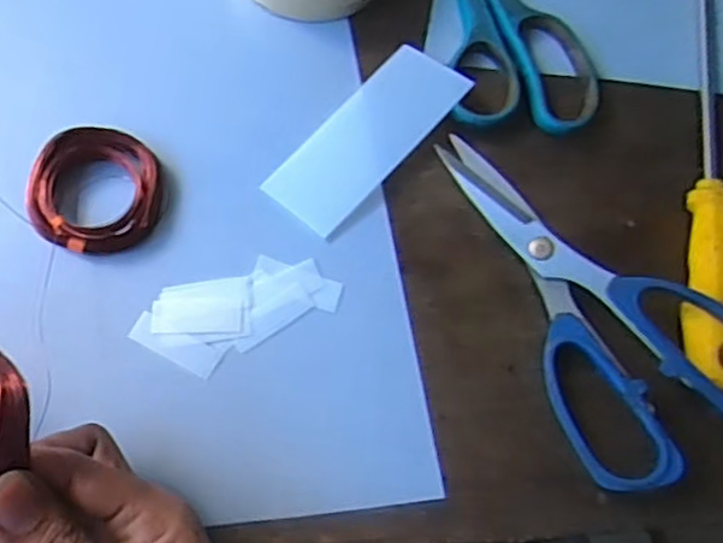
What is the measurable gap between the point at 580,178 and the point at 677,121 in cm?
6.6

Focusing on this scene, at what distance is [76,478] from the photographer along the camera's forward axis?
237 mm

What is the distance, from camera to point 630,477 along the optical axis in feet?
1.13

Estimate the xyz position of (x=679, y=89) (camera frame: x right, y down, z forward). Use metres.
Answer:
(0.166, -0.099, 0.426)

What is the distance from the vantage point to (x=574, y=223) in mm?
392

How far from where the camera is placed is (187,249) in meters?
0.35

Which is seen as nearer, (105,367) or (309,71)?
(105,367)

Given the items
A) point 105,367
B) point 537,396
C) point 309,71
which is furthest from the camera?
point 309,71

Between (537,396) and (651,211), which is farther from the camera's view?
(651,211)

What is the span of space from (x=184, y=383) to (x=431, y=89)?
0.649 ft

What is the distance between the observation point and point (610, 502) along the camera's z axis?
0.35 metres

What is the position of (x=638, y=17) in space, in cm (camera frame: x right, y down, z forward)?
(15.1, -14.4, 44.0)

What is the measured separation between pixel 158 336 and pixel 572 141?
23.6cm

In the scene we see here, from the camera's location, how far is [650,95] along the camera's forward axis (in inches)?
16.60

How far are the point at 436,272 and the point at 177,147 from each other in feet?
0.48

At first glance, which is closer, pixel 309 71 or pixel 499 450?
pixel 499 450

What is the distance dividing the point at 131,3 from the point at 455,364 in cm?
26.5

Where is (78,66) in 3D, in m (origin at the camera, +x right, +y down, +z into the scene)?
(-0.156, -0.114, 0.376)

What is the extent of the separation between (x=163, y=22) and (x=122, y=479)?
0.26 m

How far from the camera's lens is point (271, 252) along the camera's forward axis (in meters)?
0.36

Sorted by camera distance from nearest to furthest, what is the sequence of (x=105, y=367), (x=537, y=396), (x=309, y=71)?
(x=105, y=367) → (x=537, y=396) → (x=309, y=71)

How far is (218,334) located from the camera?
0.34 metres

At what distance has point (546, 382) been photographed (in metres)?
0.35
